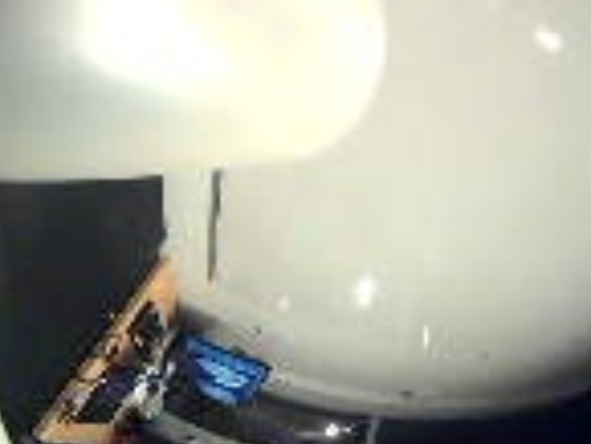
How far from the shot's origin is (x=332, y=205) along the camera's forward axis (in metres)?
0.696

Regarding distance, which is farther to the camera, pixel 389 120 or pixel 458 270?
pixel 458 270

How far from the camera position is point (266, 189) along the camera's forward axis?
2.326ft

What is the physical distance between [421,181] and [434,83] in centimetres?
20.8

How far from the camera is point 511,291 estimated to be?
0.804 meters

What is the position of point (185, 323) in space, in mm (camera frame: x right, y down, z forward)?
(-482, 501, 1471)

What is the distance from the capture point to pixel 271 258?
0.889 meters

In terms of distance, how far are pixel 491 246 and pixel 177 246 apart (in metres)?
0.847

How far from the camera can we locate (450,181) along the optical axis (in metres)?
0.589

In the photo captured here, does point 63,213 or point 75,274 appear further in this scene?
point 75,274

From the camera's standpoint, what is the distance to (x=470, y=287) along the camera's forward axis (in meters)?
0.811

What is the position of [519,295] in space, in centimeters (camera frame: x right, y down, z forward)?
(61.2, 27.8, 81.7)

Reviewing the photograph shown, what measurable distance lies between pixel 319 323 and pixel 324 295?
0.195 m

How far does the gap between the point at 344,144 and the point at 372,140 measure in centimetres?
5.6

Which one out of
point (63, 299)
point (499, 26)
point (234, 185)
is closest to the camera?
point (499, 26)

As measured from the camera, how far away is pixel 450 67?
1.390 ft

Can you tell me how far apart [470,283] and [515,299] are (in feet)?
0.637

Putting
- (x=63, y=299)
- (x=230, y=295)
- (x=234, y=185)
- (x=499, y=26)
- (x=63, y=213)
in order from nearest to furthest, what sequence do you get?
(x=499, y=26)
(x=63, y=213)
(x=63, y=299)
(x=234, y=185)
(x=230, y=295)

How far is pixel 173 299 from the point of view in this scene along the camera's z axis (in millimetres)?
1176

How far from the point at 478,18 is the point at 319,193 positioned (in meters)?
0.460

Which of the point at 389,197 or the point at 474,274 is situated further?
the point at 474,274

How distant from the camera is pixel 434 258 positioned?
0.750m

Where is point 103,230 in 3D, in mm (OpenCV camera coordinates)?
(-358, 47, 563)
